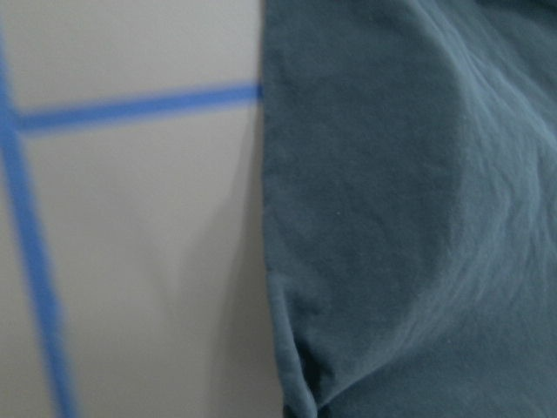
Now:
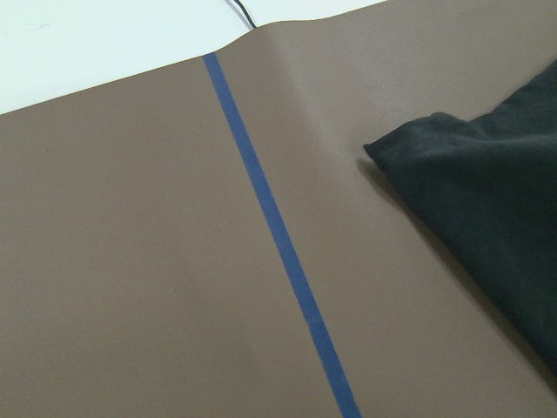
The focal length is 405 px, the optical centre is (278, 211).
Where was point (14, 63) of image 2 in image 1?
out of view
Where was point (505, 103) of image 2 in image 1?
out of view
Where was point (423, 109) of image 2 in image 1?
out of view
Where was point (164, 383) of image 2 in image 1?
out of view
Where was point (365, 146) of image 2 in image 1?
out of view
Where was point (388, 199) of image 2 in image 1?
out of view
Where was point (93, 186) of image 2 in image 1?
out of view
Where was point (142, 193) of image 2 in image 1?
out of view
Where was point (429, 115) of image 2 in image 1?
out of view
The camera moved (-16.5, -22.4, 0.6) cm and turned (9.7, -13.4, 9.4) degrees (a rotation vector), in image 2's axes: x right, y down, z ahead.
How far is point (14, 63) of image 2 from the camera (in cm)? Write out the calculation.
Same point in image 1: out of view, so can't triangulate
Depth by eye ≈ 42.9 cm
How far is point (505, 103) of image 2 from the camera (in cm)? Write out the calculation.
Same point in image 1: out of view, so can't triangulate
Depth by eye ≈ 29.9 cm
